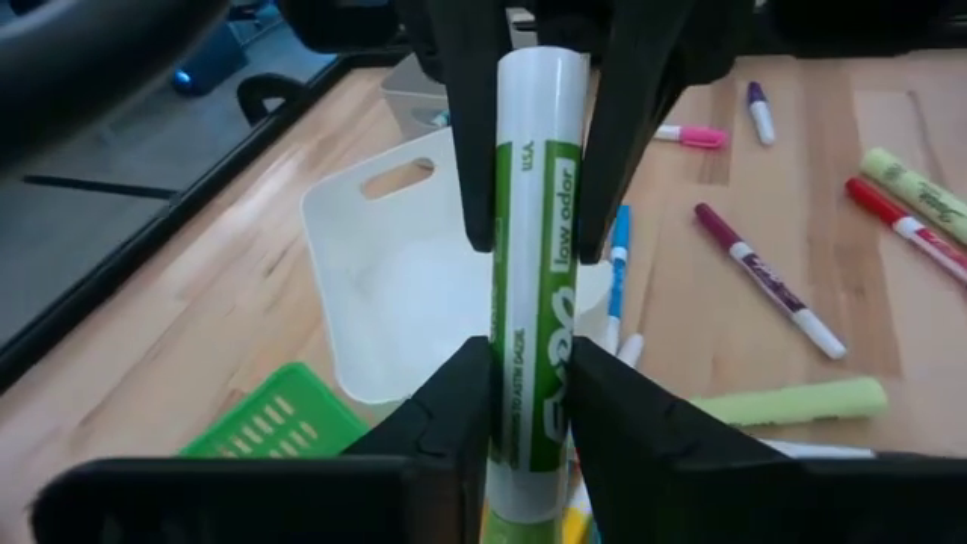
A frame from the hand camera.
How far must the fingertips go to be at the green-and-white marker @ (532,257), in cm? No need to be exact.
3 centimetres
